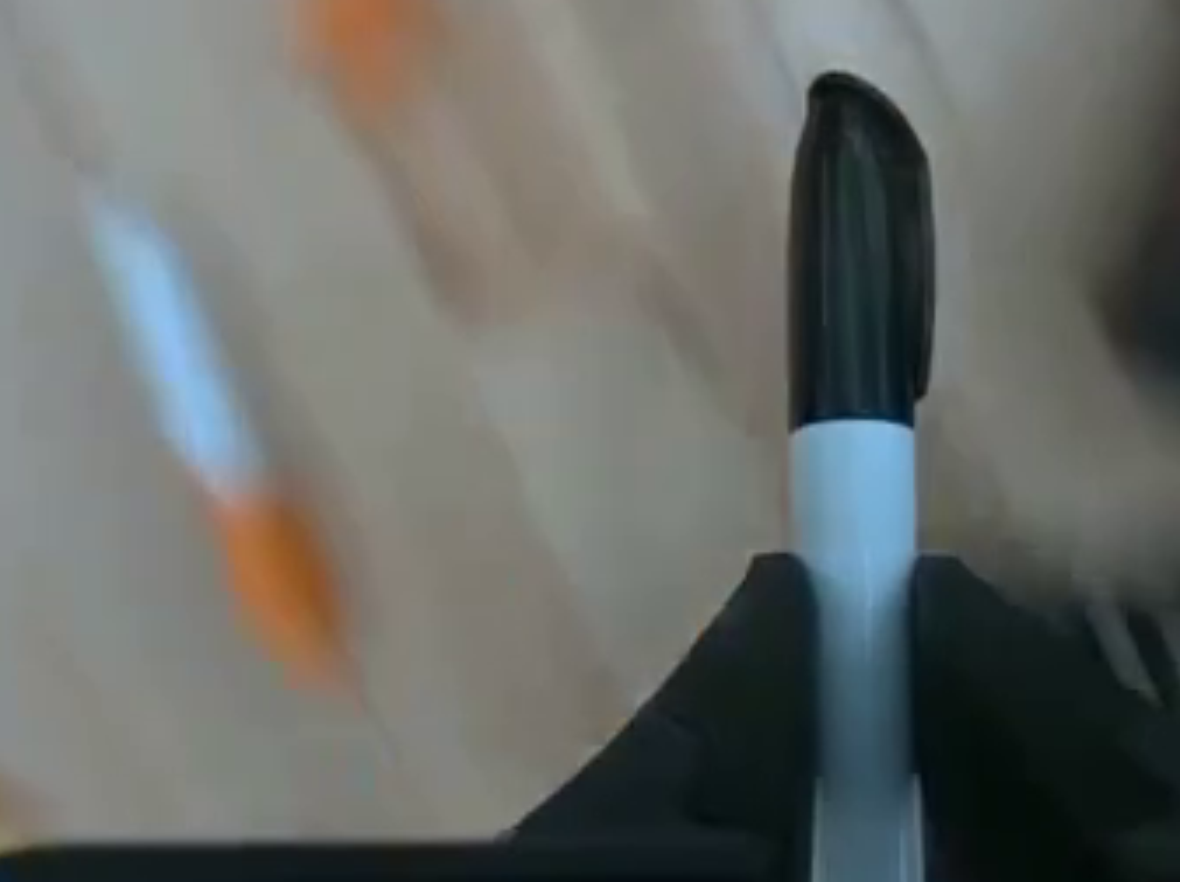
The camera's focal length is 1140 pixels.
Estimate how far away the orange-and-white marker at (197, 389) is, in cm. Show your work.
Real size ≈ 9.7 cm
Edge pixels: (116, 205), (326, 682)
Size in pixels = √((326 - 116)² + (682 - 205)²) = 521 px
Depth = focal length · real size / size in pixels = 1140 · 9.7 / 521 = 21.2 cm
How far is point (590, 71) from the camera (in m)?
0.212
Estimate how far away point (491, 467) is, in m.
0.219
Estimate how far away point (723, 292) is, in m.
0.220
